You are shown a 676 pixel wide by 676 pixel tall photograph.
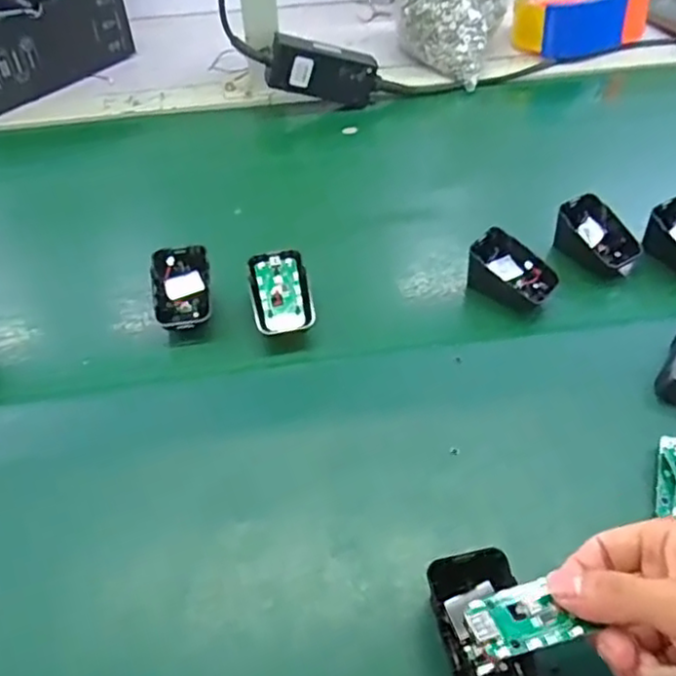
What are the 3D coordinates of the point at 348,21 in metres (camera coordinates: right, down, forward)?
(0.014, -0.438, 0.914)

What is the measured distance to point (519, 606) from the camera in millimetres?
305

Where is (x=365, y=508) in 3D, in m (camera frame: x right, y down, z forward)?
(0.017, 0.103, 0.398)

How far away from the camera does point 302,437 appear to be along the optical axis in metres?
0.437

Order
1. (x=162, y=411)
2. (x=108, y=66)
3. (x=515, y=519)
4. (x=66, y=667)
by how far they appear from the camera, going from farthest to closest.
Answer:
1. (x=108, y=66)
2. (x=162, y=411)
3. (x=515, y=519)
4. (x=66, y=667)

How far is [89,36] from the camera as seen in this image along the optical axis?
0.790 m

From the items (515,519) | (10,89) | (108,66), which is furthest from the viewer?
(108,66)

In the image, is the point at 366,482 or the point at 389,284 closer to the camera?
the point at 366,482

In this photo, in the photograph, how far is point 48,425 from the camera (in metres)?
0.458

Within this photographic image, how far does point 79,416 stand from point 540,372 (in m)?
0.328

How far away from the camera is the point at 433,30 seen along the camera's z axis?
761 millimetres

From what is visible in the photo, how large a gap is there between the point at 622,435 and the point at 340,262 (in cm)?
44.8

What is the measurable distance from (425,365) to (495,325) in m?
0.086

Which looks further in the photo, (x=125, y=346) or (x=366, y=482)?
(x=125, y=346)

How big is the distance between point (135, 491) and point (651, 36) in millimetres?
816

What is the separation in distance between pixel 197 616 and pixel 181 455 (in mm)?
107

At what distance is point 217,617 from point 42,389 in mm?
218

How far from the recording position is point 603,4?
2.572 feet

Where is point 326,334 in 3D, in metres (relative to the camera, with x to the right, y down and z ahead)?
(-0.014, -0.004, 0.822)

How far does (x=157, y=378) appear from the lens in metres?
0.488

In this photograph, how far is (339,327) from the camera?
82.1cm

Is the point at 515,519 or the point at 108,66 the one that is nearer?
the point at 515,519

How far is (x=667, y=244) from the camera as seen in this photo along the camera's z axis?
0.547 metres
